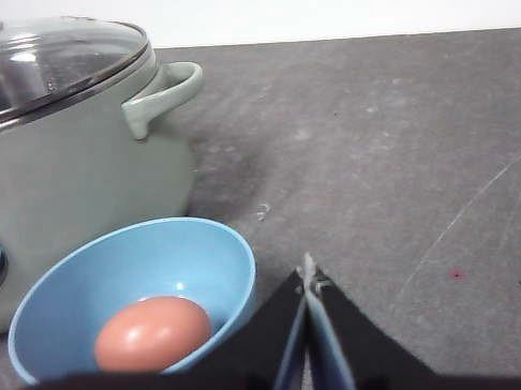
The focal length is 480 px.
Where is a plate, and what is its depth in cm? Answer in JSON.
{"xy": [86, 286], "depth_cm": 27.5}
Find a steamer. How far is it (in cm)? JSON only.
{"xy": [63, 167], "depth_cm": 26.6}
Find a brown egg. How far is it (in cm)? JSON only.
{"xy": [151, 334], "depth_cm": 24.3}
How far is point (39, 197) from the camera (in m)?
0.26
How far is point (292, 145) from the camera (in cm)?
48.3
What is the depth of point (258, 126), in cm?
53.2
